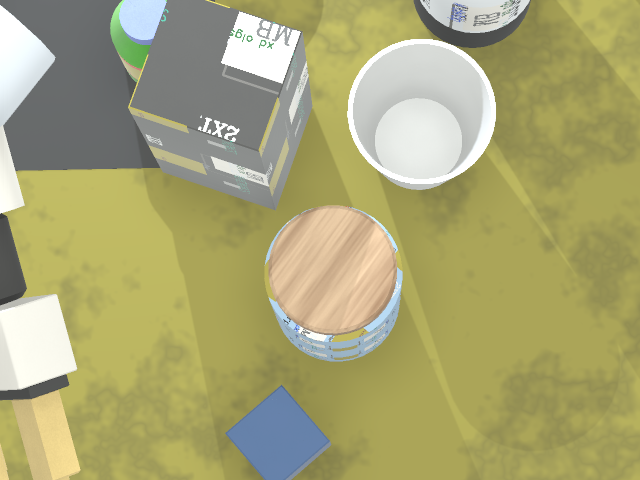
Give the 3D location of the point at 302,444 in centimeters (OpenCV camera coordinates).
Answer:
(-1.0, 12.2, 130.9)

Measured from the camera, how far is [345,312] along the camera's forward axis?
1217 mm

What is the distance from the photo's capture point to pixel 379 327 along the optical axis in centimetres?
125.2

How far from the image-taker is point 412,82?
1.35 m

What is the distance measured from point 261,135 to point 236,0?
23.9 centimetres

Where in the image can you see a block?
(278, 437)

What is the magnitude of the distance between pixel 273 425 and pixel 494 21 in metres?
0.28

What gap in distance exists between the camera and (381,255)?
1221 millimetres

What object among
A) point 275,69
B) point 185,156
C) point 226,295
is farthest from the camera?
point 226,295

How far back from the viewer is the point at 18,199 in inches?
40.80

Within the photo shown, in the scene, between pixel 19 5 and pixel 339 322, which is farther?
pixel 19 5

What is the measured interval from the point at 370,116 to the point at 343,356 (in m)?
0.15

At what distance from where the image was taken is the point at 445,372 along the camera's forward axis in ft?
4.46

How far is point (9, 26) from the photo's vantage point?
39.48 inches

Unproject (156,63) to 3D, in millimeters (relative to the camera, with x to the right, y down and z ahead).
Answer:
(-89, -96, 1186)

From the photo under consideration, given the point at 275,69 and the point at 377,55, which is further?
the point at 377,55

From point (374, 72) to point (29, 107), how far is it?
0.766ft

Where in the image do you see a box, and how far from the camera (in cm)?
[224,99], 118.2 cm

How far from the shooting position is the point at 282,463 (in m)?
1.31
